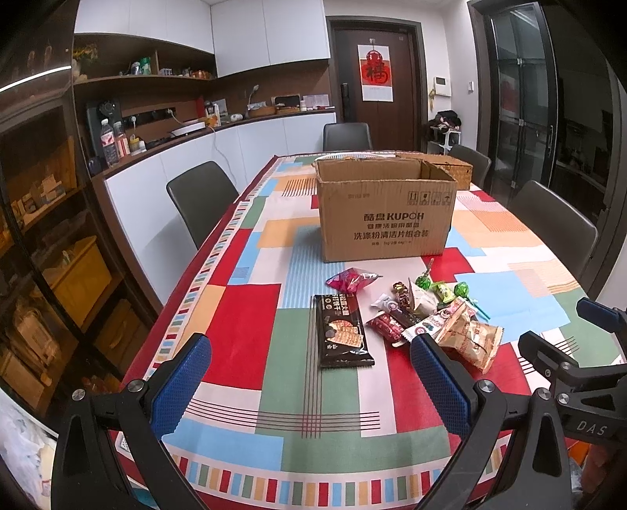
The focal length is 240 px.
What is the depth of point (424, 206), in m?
0.349
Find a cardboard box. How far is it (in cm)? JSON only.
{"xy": [388, 208], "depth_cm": 35.4}
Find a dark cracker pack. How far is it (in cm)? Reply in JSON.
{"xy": [340, 326], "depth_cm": 29.7}
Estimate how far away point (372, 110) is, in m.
2.103
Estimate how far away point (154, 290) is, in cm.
96.1
